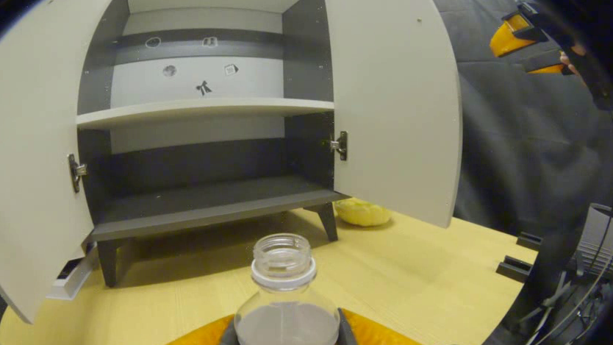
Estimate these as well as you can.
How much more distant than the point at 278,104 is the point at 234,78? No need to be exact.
approx. 22 cm

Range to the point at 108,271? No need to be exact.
approx. 26 cm

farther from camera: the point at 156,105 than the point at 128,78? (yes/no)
no

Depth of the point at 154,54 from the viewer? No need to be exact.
approx. 47 cm

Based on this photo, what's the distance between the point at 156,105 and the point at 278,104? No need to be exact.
approx. 20 cm

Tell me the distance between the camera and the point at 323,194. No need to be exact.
approx. 46 cm

